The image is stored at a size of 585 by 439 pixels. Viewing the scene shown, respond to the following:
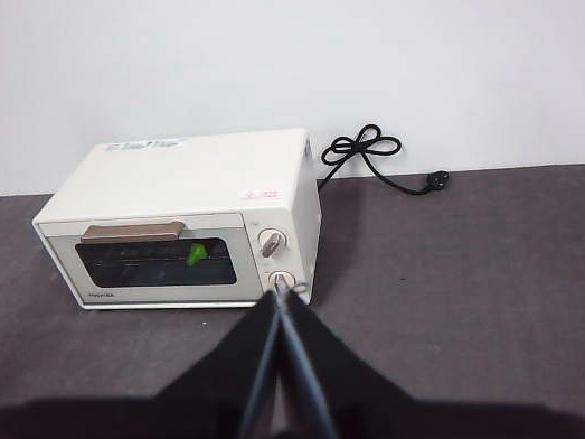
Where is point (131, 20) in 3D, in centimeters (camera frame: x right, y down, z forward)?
(-28.5, -35.2, 88.0)

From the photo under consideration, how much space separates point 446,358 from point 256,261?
10.85 inches

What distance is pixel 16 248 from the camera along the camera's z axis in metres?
0.979

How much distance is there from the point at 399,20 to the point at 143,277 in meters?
0.580

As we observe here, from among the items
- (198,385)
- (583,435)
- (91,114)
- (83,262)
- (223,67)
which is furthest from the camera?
(91,114)

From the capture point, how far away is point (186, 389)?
0.269 feet

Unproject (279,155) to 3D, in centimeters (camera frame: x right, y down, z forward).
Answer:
(-1.9, -9.2, 71.7)

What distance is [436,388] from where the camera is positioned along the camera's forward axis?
630 mm

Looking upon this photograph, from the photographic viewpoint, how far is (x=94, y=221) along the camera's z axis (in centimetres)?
66.6

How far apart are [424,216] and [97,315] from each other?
1.873 feet

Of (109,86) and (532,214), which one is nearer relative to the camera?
(532,214)

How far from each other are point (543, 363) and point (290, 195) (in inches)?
14.75

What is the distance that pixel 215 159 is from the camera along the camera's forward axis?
735 millimetres

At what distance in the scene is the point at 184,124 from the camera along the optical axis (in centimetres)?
99.9

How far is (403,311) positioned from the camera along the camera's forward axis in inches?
28.75

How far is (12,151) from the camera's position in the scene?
1084mm

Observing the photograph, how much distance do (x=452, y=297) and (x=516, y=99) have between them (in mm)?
393

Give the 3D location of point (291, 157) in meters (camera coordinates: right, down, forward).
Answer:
(-0.002, -0.088, 0.707)

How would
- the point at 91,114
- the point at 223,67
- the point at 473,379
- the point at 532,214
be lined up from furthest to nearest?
the point at 91,114 > the point at 223,67 > the point at 532,214 > the point at 473,379

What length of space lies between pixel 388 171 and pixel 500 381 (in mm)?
487

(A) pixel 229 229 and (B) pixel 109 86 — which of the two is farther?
(B) pixel 109 86

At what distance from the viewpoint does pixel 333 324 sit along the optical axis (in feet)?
2.385
